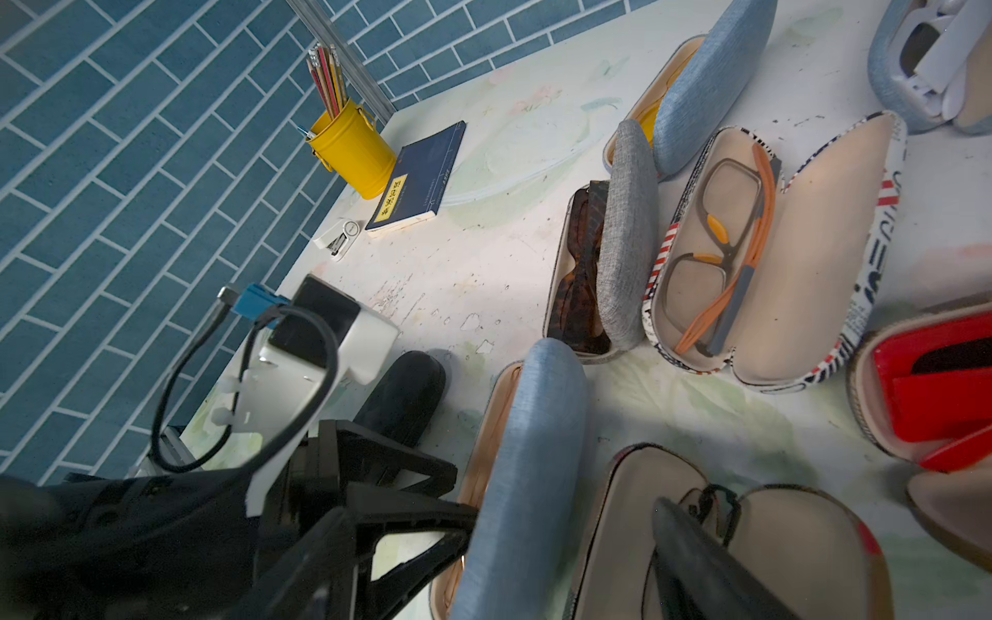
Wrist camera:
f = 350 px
Q1. Measured only along the gripper's pointing direction, how far away from the fingertips is the lid at (711, 82)? Measure in centimeters. Number only.
A1. 23

Q2. Right or left: which way to slide the gripper toward the lid at (711, 82)?
A2. right

Q3. In the picture from the camera on the wrist, what's the up/down difference between the lid at (711, 82) and the gripper's direction line? Measure in centimeters.
A3. up by 12

